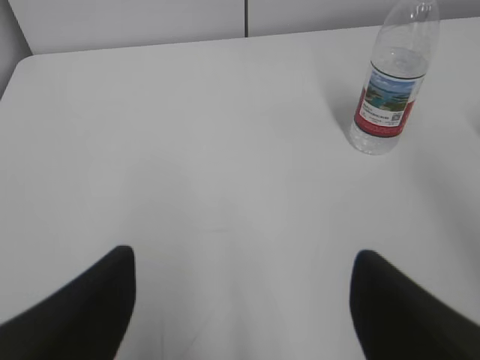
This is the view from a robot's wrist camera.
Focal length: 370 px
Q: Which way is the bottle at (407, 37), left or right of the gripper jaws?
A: Right
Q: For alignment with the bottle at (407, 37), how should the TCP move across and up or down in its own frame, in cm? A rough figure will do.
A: 17 cm right, 6 cm up
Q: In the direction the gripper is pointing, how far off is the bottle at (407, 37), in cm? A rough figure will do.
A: About 30 cm
